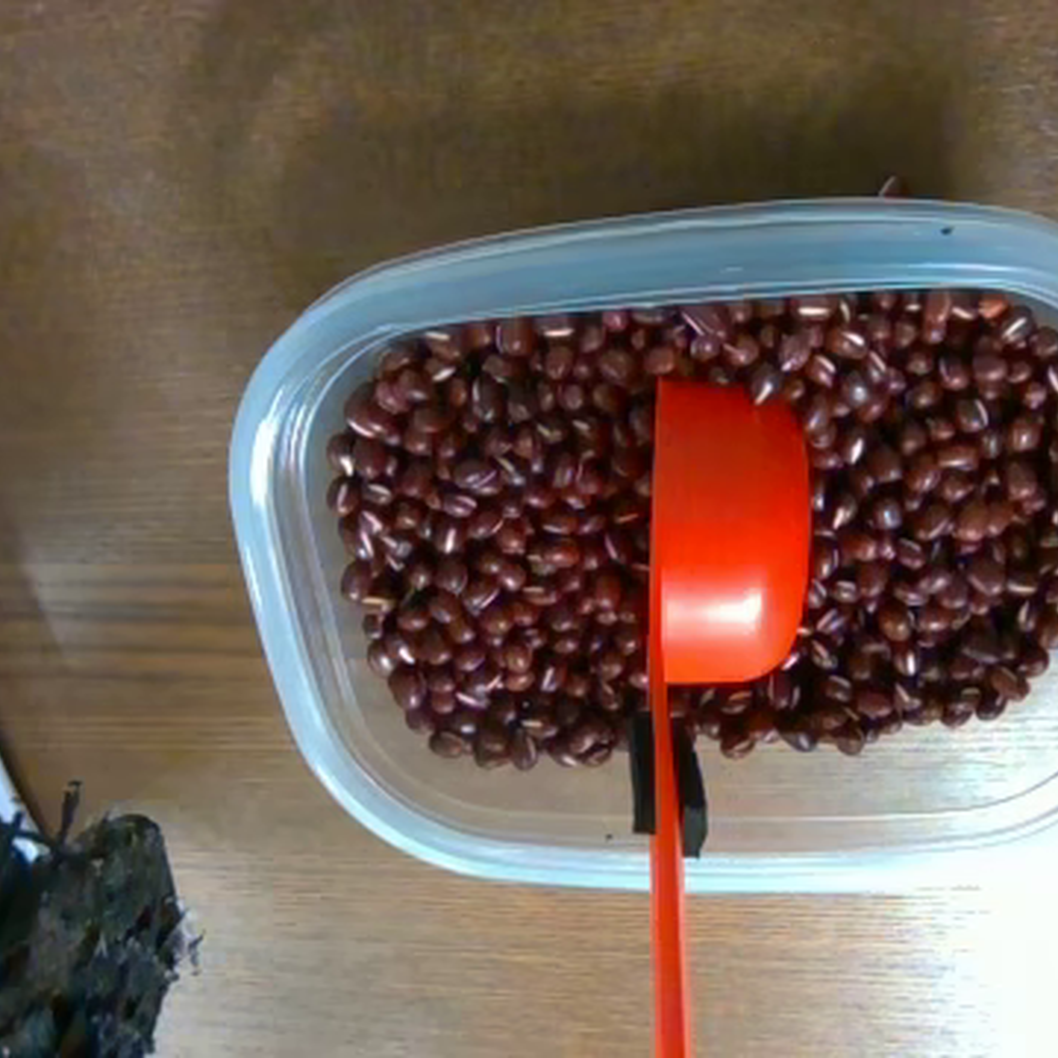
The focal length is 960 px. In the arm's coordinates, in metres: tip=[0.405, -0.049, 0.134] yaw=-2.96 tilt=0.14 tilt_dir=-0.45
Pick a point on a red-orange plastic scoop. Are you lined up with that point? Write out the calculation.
Red-orange plastic scoop: at (730, 518)
Going straight down, the gripper lands at: (691, 579)
Error right in the picture ≈ 0.006 m
Error up in the picture ≈ 0.011 m
Picture right, in the arm's axes = (cos(yaw), sin(yaw)) = (cos(-2.96), sin(-2.96)) = (-0.984, -0.181)
Picture up, in the arm's axes = (-sin(yaw), cos(yaw)) = (0.181, -0.984)
Move = error right × picture right + error up × picture up = 0.006 × (-0.984, -0.181) + 0.011 × (0.181, -0.984) = (-0.004, -0.012) m
New position = tip + move = (0.405, -0.049) + (-0.004, -0.012) = (0.401, -0.061) m
Distance to move = √((-0.004)² + (-0.012)²) = 0.013 m
Lined up (within 0.02 m)? 0.013 < 0.02, so yes
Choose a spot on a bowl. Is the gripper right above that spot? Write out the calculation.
Bowl: at (900, 818)
Going straight down, the gripper lands at: (691, 579)
Error right in the picture ≈ 0.040 m
Error up in the picture ≈ -0.048 m
Picture right, in the arm's axes = (cos(yaw), sin(yaw)) = (cos(-2.96), sin(-2.96)) = (-0.984, -0.181)
Picture up, in the arm's axes = (-sin(yaw), cos(yaw)) = (0.181, -0.984)
Move = error right × picture right + error up × picture up = 0.040 × (-0.984, -0.181) + (-0.048) × (0.181, -0.984) = (-0.048, 0.040) m
New position = tip + move = (0.405, -0.049) + (-0.048, 0.040) = (0.357, -0.009) m
Distance to move = √((-0.048)² + 0.040²) = 0.062 m
Lined up (within 0.02 m)? 0.062 ≥ 0.02, so no
